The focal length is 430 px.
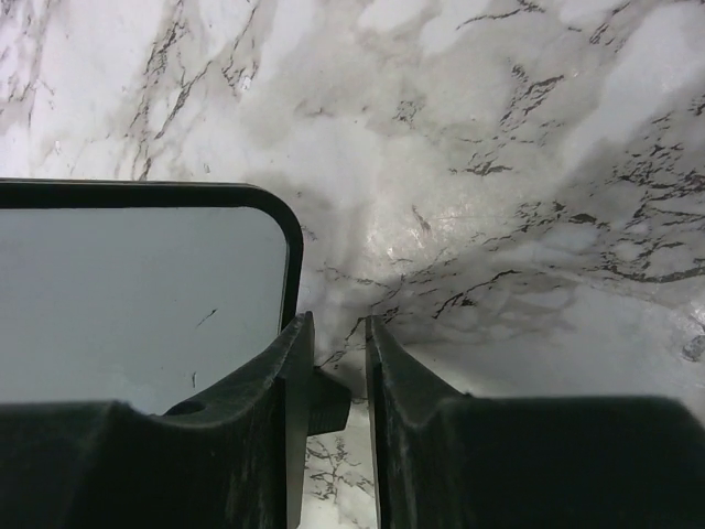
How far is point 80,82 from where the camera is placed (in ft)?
0.68

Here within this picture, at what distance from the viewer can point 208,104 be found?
0.553ft

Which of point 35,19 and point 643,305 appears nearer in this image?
point 643,305

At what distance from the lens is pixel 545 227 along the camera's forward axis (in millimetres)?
116

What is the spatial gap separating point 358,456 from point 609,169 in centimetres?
13.4

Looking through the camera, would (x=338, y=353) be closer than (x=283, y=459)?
No

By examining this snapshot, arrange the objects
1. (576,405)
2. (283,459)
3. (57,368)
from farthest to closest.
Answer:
1. (57,368)
2. (283,459)
3. (576,405)

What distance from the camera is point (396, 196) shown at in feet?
0.45

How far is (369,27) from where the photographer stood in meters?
0.13

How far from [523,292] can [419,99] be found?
0.06 metres

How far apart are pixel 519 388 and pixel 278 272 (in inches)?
3.24

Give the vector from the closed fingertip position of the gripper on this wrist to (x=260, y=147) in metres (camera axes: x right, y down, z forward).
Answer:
(-0.030, -0.064, 0.011)

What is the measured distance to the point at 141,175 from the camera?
20.0cm

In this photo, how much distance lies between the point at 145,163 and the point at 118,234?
0.327ft

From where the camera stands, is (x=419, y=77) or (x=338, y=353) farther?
(x=338, y=353)

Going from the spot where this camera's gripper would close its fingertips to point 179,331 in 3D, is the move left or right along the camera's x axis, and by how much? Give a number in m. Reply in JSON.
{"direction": "left", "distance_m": 0.049}

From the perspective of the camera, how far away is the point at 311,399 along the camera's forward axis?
0.16 metres

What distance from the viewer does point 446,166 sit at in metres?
0.13

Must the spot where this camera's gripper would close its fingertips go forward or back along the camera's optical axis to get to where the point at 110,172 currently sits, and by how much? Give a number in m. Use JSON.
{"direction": "forward", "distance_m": 0.064}

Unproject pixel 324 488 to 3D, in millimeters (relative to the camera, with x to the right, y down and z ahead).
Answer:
(-14, 96, 186)

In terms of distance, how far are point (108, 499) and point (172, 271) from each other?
92 mm

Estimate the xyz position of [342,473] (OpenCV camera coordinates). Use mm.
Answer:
(-6, 85, 178)

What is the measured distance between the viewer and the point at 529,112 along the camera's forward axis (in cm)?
11.2

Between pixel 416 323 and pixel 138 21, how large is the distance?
0.552 ft

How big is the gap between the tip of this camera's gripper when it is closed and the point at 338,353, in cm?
2.0

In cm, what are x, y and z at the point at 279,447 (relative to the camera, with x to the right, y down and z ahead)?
(-1.7, 4.1, 9.7)

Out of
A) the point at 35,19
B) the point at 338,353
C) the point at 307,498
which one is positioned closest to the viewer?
the point at 338,353
